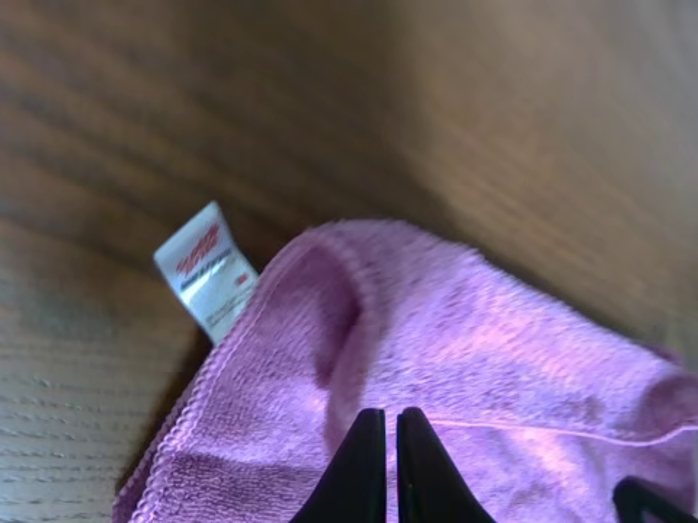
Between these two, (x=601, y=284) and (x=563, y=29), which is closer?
(x=563, y=29)

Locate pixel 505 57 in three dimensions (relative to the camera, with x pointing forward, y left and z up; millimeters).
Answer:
(191, -65, 85)

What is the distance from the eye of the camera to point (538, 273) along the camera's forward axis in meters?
0.223

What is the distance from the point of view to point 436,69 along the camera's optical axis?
17.3 centimetres

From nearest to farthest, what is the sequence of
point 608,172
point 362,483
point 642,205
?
point 362,483
point 608,172
point 642,205

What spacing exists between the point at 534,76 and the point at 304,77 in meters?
0.113

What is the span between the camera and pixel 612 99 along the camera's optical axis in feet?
0.779

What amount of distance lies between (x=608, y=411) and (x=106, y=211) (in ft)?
0.790

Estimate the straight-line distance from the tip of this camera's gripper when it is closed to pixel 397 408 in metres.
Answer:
0.067

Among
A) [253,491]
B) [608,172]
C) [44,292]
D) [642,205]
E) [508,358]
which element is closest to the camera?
[44,292]

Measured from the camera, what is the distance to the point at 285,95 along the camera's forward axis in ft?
0.473

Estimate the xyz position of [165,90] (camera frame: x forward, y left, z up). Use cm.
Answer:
(12.7, 4.8, 4.5)

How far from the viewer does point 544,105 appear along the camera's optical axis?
0.209 metres

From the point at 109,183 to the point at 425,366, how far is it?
11.2cm

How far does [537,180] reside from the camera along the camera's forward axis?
21.3 cm

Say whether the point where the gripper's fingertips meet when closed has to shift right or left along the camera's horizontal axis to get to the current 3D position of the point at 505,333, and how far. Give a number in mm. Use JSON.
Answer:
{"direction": "right", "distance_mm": 57}

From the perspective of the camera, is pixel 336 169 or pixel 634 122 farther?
pixel 634 122

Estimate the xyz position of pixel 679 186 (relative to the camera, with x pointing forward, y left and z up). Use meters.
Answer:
(0.294, -0.218, 0.049)

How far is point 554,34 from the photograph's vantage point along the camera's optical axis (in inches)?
8.12

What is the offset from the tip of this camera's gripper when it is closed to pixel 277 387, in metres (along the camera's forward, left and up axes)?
(0.044, 0.027, -0.002)

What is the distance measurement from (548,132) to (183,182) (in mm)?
164

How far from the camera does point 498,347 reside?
185mm

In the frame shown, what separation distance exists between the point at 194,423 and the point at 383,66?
0.414 ft

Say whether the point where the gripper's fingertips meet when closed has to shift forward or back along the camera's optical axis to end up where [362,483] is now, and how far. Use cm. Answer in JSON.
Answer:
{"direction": "back", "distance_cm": 3.1}

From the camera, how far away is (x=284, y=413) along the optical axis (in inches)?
5.57

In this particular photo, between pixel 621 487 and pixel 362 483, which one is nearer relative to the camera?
pixel 362 483

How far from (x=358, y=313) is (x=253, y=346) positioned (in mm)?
33
